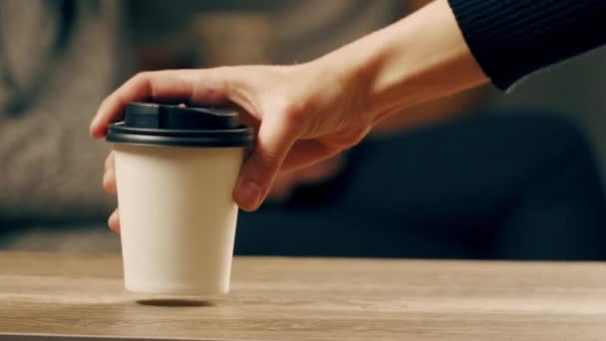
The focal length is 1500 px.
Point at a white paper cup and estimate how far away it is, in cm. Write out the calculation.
Location: (175, 215)
Endpoints: (169, 146), (183, 293)
Span in the image = sqrt((183 - 169)**2 + (293 - 146)**2) = 148 px
Real span ~ 8.9 cm
Depth = focal length * real span / span in the image = 1500 * 8.9 / 148 = 90.2 cm
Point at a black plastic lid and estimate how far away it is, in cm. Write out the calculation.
Location: (179, 127)
Endpoints: (110, 125), (251, 130)
Span in the image = sqrt((251 - 110)**2 + (130 - 125)**2) = 141 px
Real span ~ 8.3 cm
Depth = focal length * real span / span in the image = 1500 * 8.3 / 141 = 88.3 cm
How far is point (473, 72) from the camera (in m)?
0.996
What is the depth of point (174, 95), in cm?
100.0
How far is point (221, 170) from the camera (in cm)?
89.7
